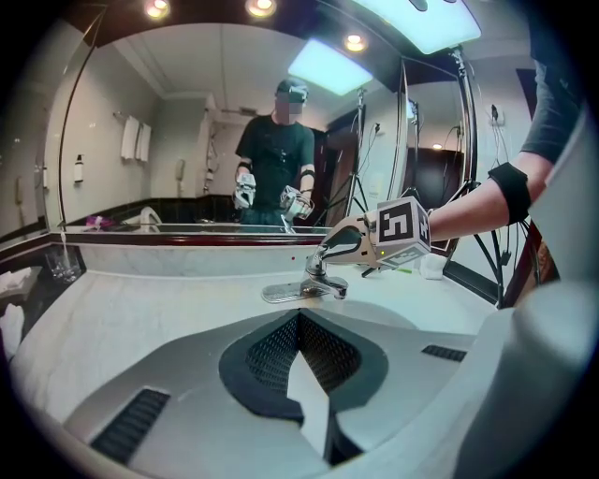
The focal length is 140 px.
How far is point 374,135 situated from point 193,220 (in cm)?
203.8

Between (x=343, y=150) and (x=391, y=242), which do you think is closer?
(x=391, y=242)

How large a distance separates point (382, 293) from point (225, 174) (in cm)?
217.6

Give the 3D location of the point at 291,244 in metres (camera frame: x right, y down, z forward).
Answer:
(-0.016, 0.022, 0.420)

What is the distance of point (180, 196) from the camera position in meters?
1.291

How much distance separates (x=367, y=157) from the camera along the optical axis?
972mm

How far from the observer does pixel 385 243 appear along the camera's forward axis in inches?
6.91

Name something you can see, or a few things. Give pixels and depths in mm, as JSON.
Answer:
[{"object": "faucet", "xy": [314, 283], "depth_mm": 338}]

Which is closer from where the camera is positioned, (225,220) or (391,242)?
(391,242)

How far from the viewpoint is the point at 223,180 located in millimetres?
1799

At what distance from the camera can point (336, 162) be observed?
1.585 metres

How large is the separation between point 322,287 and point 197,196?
1.740 meters

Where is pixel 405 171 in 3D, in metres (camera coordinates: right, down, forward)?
(0.707, -0.428, 0.735)

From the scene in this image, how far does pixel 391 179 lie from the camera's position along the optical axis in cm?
82.8

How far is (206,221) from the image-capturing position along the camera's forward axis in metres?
1.840

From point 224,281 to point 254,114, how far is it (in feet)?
7.285

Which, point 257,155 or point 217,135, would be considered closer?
point 257,155

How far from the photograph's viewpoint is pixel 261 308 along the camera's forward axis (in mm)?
301
